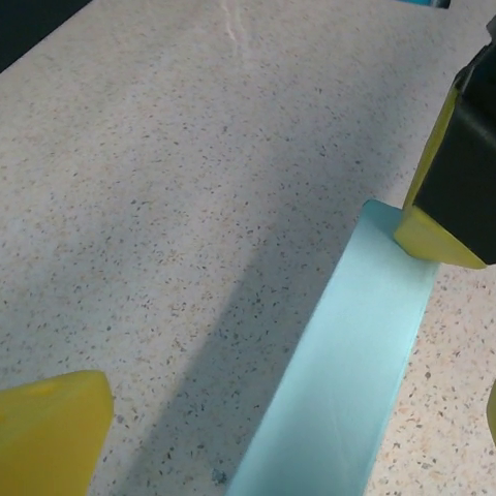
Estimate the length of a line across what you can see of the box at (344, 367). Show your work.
Physical size ≈ 4.2 cm
Opposite edges: (297, 345), (397, 393)
Size in pixels = √((397 - 297)² + (393 - 345)²) = 111 px
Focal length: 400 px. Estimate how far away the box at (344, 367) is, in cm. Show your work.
Depth = focal length × physical size / size in pixels = 400 × 4.2 / 111 = 15.1 cm
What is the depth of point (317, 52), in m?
0.431
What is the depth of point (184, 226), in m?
0.320
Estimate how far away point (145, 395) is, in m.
0.253
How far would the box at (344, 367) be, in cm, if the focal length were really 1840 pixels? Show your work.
Depth = focal length × physical size / size in pixels = 1840 × 4.2 / 111 = 69.6 cm
